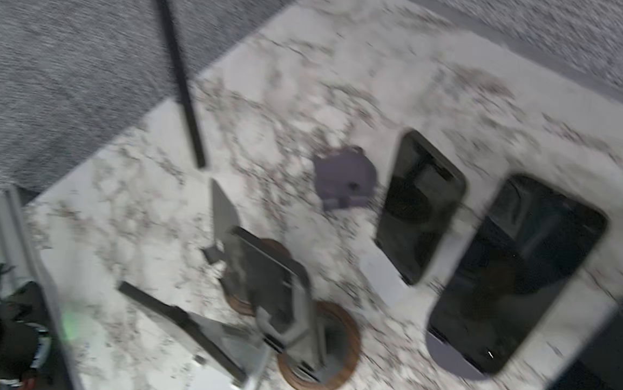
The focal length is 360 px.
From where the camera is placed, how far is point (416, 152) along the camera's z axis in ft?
0.949

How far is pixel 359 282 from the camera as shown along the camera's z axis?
410 mm

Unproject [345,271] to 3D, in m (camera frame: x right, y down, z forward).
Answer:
(0.040, 0.085, 0.422)

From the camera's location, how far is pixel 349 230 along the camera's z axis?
0.448 m

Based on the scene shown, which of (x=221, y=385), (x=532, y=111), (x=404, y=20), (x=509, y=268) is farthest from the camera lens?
(x=404, y=20)

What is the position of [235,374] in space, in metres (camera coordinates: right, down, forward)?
(-0.070, 0.155, 0.321)

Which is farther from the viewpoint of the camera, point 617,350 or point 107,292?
point 107,292

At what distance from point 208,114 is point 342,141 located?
0.785 ft

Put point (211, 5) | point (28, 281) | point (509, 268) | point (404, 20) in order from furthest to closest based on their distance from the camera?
1. point (211, 5)
2. point (404, 20)
3. point (28, 281)
4. point (509, 268)

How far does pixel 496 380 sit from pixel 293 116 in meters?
0.420

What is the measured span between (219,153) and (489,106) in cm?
38.9

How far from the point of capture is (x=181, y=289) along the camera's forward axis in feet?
1.518

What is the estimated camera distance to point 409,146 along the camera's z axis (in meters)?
0.294

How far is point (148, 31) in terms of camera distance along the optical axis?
0.664 m

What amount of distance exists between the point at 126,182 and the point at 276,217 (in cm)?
27.0

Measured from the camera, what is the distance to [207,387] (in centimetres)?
38.1

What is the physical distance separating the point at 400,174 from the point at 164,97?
58.1cm

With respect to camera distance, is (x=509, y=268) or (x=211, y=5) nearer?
(x=509, y=268)

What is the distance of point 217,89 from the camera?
2.119 feet

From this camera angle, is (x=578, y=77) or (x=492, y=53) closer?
(x=578, y=77)

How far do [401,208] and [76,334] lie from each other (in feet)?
1.447

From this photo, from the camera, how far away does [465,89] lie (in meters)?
0.518

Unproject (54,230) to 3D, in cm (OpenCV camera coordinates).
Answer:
(-39.9, 5.4, 57.0)
